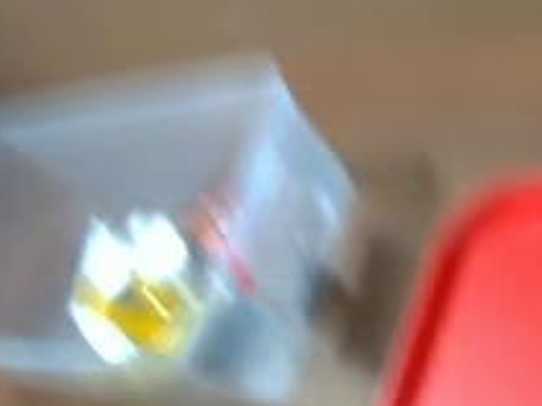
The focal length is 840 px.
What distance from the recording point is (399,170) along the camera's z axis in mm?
516

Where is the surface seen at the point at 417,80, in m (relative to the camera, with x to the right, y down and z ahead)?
(0.098, -0.080, 0.549)

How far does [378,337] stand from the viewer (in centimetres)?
45.8

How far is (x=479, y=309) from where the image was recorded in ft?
1.39

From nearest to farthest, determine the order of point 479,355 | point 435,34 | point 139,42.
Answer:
point 479,355 → point 435,34 → point 139,42

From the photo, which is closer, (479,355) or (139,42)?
(479,355)

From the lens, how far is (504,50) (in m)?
0.52

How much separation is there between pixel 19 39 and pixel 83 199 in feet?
0.64

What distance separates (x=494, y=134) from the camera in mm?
486

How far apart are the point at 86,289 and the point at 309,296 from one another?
18.5cm

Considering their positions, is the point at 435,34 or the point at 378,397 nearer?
the point at 378,397

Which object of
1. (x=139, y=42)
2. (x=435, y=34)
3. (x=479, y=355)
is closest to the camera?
(x=479, y=355)

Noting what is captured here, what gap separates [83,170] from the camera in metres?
0.64

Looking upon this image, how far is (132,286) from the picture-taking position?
0.54 m

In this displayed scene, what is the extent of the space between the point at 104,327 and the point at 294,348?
5.20 inches

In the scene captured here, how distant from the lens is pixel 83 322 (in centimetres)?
56.1

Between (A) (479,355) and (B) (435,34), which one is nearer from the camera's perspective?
(A) (479,355)

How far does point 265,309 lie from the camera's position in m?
0.46

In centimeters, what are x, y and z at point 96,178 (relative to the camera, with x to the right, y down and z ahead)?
(-12.3, -1.6, 64.7)

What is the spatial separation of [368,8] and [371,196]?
129 mm

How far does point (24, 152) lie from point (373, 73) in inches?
10.42

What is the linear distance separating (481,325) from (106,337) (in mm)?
243

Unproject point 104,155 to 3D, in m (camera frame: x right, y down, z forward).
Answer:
(-0.110, -0.031, 0.608)
